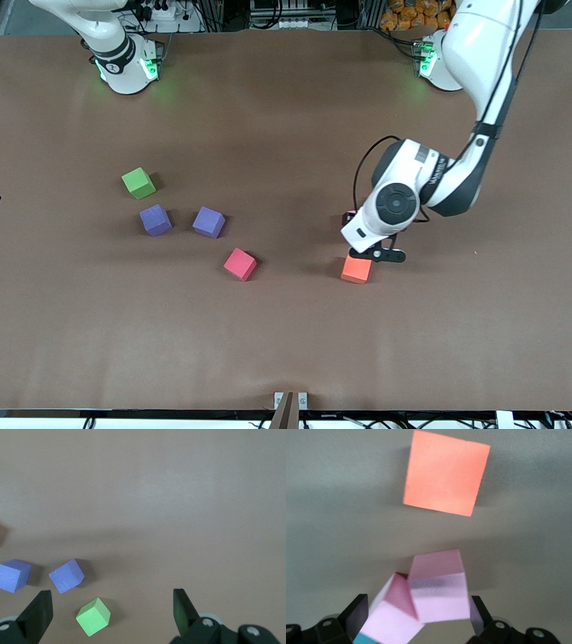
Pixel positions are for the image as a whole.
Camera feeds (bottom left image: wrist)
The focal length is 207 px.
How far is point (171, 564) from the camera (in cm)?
56.2
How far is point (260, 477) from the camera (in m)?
0.54
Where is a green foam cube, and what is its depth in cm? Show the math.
Pixel: (93, 616)
Edges: (80, 626), (106, 607)
Span in pixels = √((106 - 80)² + (626 - 607)²) = 32 px
Actual span ≈ 8.0 cm
Depth = focal length × actual span / span in pixels = 207 × 8.0 / 32 = 51.8 cm
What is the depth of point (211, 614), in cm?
56.2
